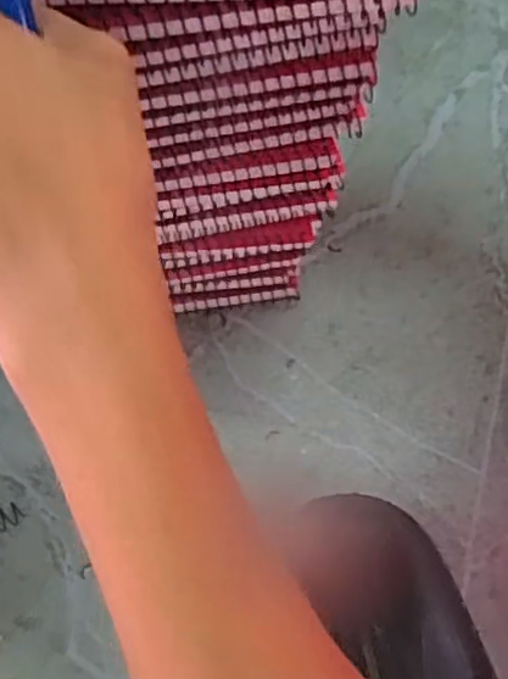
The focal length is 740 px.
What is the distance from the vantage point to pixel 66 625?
35.2 centimetres

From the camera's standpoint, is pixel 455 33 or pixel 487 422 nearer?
pixel 487 422

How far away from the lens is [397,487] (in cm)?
39.2

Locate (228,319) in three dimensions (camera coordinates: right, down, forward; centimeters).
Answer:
(-1.5, -0.9, 42.6)

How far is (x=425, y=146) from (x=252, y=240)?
16.0 cm

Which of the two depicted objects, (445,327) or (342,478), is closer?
(342,478)

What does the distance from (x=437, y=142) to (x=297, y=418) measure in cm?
20.7

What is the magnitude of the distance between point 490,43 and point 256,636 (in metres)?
0.461

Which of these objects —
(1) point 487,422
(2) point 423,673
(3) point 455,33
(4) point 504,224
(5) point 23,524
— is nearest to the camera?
(2) point 423,673

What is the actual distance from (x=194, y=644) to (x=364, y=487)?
23.6 centimetres

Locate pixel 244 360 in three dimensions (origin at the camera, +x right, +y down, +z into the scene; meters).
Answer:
(-0.006, 0.013, 0.416)

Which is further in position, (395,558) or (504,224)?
(504,224)

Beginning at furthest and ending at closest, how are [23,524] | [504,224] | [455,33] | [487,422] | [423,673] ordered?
[455,33], [504,224], [487,422], [23,524], [423,673]

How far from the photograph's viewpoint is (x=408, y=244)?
0.456 meters

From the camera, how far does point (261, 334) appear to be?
424 mm

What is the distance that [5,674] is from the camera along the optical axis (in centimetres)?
34.4

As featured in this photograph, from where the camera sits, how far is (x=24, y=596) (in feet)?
1.170

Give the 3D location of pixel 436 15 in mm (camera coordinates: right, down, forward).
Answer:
(122, -214, 534)

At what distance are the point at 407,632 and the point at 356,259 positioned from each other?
0.708 feet

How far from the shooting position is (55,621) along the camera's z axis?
35.3 cm

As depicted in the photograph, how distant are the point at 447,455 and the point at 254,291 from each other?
0.139m

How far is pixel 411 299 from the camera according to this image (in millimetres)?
441

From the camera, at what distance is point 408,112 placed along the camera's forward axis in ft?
1.636
